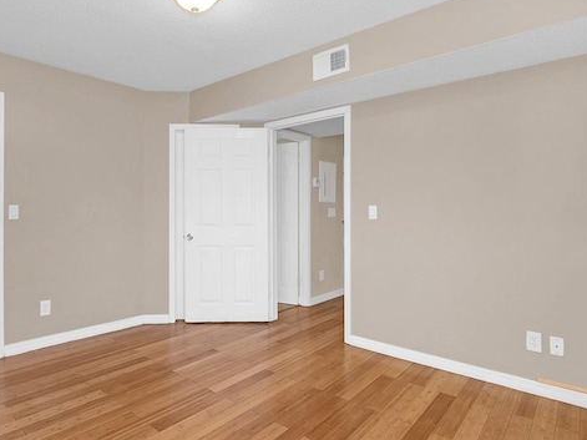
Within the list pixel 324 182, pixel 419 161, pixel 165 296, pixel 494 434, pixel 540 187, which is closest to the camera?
pixel 494 434

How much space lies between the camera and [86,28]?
98.3 inches

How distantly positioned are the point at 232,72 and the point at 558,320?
3136 mm

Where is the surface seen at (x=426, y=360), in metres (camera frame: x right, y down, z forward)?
(1.02, 1.10, 3.12)

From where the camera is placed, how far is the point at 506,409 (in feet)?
8.07

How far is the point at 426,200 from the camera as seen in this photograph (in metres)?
3.12

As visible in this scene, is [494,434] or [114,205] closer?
[494,434]

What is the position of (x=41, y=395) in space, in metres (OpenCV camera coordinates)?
(-1.65, 1.15, 2.34)

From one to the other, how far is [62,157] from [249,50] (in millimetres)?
1967

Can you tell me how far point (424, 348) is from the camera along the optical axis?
3.14m

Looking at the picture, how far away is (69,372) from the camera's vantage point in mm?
2710

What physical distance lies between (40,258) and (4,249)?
0.98 feet

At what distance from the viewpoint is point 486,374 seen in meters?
2.84

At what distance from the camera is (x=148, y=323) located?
395 cm

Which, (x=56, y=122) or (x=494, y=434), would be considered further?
(x=56, y=122)

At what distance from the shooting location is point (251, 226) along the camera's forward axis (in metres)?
4.07

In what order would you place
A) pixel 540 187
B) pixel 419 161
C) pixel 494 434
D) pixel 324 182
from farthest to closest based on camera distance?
pixel 324 182, pixel 419 161, pixel 540 187, pixel 494 434

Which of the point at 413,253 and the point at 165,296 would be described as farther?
the point at 165,296

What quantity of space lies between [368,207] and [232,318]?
187cm

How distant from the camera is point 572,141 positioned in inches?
99.1

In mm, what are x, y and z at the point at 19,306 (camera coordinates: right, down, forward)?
(-2347, 736, 3019)

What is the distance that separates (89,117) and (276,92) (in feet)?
6.07

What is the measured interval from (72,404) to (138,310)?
1.70 metres
